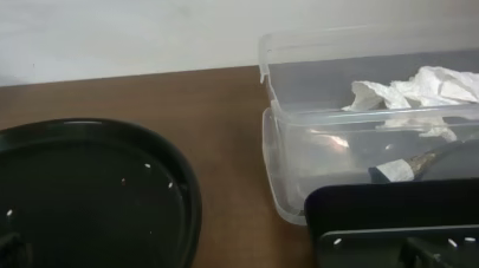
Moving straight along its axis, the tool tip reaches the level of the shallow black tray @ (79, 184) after 25.4 centimetres.
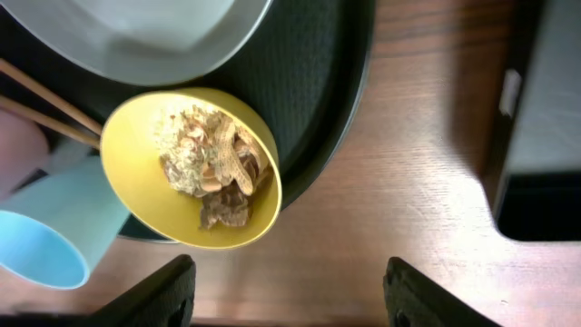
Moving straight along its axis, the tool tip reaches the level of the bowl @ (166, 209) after 11.8 centimetres.
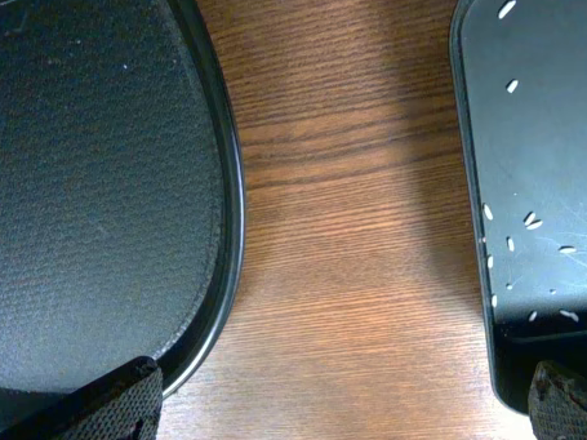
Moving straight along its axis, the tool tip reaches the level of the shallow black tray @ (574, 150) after 9.9 centimetres.
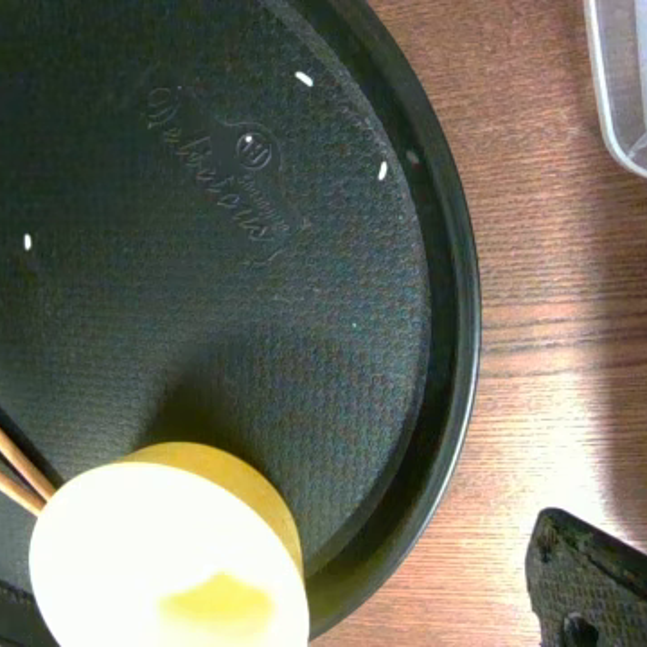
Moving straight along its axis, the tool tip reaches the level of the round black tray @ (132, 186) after 17.1 centimetres.
